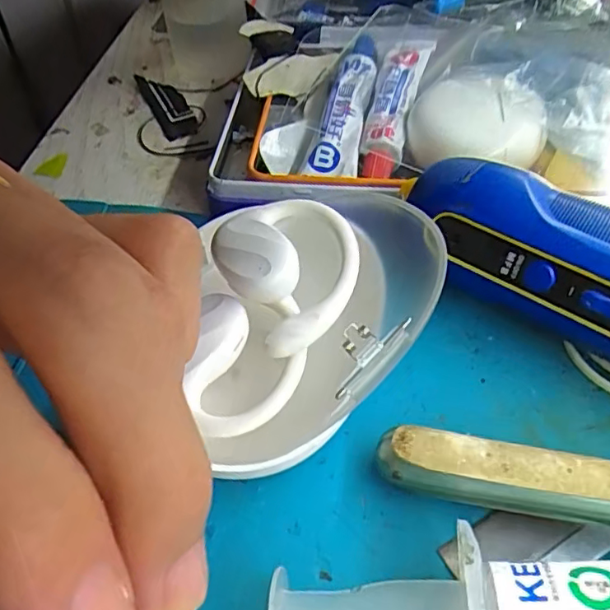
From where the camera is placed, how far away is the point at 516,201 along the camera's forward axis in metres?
0.140

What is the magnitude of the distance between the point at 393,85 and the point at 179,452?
0.177m

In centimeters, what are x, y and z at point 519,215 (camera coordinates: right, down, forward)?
(5.3, -2.2, 13.9)

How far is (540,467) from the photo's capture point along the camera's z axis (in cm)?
11.9

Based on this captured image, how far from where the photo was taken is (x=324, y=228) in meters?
0.159

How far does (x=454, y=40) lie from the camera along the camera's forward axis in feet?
0.787

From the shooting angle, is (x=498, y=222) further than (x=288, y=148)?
No

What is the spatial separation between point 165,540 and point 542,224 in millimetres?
109

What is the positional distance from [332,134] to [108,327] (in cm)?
14.8

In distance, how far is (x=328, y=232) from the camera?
15.8cm

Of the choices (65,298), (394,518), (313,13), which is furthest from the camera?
(313,13)

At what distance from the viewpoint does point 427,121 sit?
20.2cm

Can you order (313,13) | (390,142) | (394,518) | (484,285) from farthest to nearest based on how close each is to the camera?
(313,13) > (390,142) > (484,285) > (394,518)

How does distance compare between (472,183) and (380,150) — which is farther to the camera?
(380,150)

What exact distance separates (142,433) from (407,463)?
6.6 cm

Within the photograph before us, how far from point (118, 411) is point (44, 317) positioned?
16 millimetres

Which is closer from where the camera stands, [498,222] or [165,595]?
[165,595]

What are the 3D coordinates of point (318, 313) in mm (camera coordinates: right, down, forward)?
(3, 2, 141)

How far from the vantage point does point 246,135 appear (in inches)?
8.82

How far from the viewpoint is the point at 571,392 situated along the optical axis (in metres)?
0.150

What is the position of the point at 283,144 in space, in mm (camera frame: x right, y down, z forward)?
(-8, -59, 210)

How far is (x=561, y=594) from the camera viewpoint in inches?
3.83

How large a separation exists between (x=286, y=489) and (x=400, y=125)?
0.136 m
